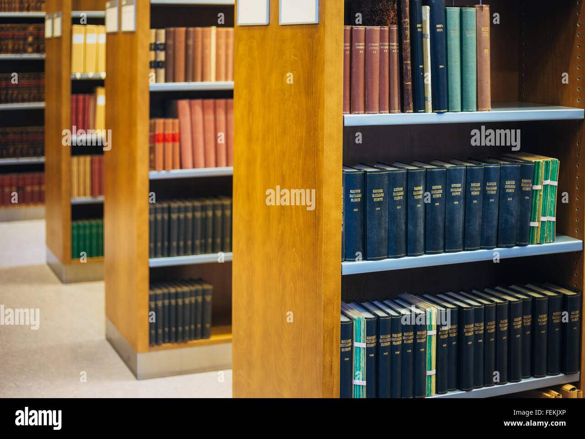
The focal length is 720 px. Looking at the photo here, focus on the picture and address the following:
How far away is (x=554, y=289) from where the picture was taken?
2518 mm

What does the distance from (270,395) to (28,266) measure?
379 cm

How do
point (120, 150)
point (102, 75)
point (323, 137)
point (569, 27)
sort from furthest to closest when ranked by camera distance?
point (102, 75)
point (120, 150)
point (569, 27)
point (323, 137)

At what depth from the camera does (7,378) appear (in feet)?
11.4

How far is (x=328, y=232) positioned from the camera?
1994 millimetres

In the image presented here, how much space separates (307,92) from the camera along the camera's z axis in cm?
201

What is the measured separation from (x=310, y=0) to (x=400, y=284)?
1.10 meters

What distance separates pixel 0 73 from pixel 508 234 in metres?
6.05

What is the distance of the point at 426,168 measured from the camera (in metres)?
2.20

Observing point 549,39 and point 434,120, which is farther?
point 549,39

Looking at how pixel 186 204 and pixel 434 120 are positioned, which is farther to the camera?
pixel 186 204

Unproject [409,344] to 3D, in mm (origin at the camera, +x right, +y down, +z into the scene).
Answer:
(363, 386, 2239)

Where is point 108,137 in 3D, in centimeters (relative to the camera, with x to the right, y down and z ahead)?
(-96, -43, 377)

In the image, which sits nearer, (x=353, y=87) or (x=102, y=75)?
(x=353, y=87)

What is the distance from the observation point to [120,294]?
3.75m

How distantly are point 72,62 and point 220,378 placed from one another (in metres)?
2.65

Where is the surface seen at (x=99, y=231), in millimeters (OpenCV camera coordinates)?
(-1395, 88, 5207)

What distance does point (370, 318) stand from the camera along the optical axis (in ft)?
7.11

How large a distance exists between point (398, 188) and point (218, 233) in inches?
66.4

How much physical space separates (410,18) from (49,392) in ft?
7.69

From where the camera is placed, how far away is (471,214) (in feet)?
7.46

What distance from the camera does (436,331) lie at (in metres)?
2.30

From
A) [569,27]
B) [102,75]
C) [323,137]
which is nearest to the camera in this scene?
[323,137]
